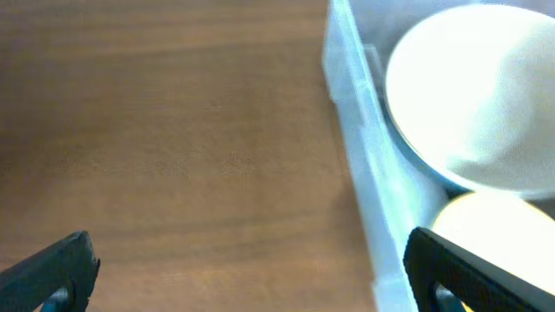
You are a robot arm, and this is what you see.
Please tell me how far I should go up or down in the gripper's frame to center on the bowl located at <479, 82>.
Down: 4.1 cm.
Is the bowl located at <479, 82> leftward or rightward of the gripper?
Right.
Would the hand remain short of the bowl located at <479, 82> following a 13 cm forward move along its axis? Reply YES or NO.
YES.
